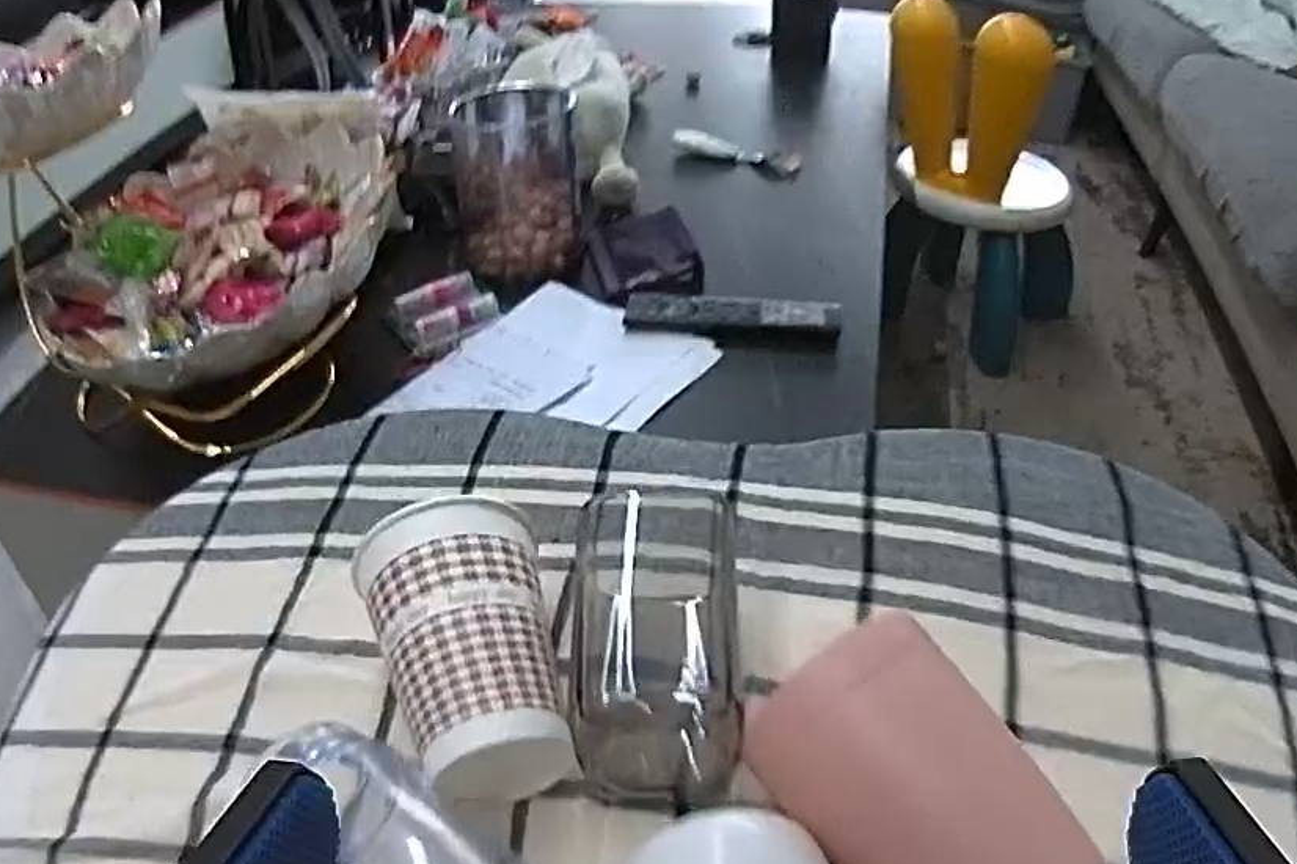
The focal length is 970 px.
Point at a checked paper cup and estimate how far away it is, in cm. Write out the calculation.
Location: (468, 641)
Opposite edges: (424, 503), (522, 800)
Size in the image = √((522 − 424)² + (800 − 503)²) = 313 px
Physical size ≈ 10.8 cm
Depth = focal length × physical size ÷ size in the image = 970 × 10.8 ÷ 313 = 33.5 cm
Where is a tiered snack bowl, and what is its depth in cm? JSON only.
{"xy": [201, 264], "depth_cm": 59.5}
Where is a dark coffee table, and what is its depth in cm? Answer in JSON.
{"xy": [767, 275], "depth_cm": 76.1}
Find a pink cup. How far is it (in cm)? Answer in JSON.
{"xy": [924, 814], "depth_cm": 25.9}
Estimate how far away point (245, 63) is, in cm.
196.6
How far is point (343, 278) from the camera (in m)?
0.586
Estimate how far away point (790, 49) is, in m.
1.212
